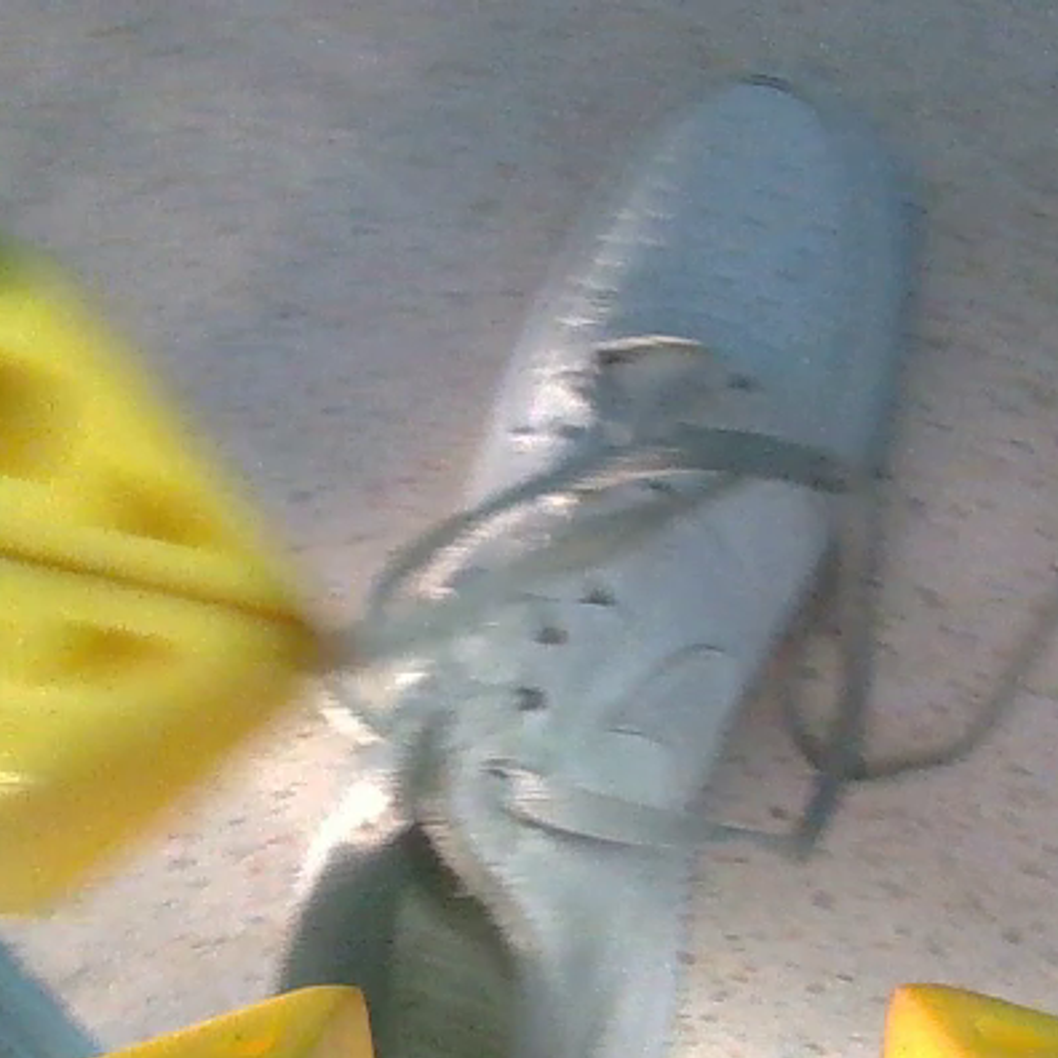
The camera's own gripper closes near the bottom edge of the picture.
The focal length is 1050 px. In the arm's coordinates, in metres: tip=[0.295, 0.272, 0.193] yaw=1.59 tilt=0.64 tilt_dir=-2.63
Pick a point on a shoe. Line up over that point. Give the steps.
Shoe: pixel (693, 407)
Where the gripper would land: (865, 854)
Offset right in the image ≈ -0.023 m
Offset up in the image ≈ 0.095 m
Image right, in the arm's axes = (cos(yaw), sin(yaw)) = (cos(1.59), sin(1.59)) = (-0.019, 1.000)
Image up, in the arm's axes = (-sin(yaw), cos(yaw)) = (-1.000, -0.019)
Move = offset right * image right + offset up * image up = -0.023 * (-0.019, 1.000) + 0.095 * (-1.000, -0.019) = (-0.095, -0.025) m
New position = tip + move = (0.295, 0.272) + (-0.095, -0.025) = (0.200, 0.247) m
Length of the move = sqrt((-0.095)^2 + (-0.025)^2) = 0.098 m
Lined up before the move (within 0.02 m)? 0.098 >= 0.02, so no
